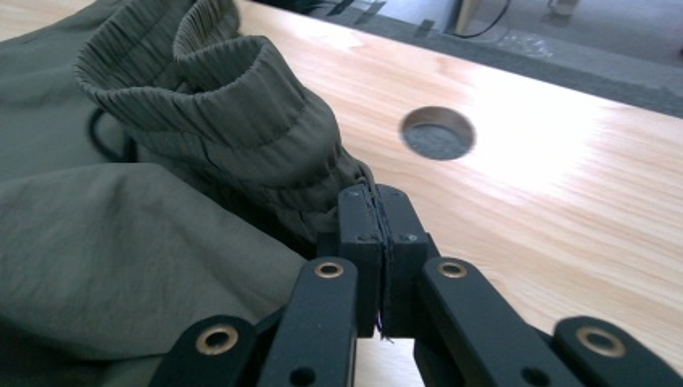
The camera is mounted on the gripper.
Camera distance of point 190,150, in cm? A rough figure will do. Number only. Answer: 14
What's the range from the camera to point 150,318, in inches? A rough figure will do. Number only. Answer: 5
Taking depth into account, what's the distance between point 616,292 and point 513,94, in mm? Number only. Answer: 148
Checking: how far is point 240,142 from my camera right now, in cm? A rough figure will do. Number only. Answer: 13
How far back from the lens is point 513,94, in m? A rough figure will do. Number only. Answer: 0.26
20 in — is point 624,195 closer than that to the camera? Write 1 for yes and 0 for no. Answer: 1
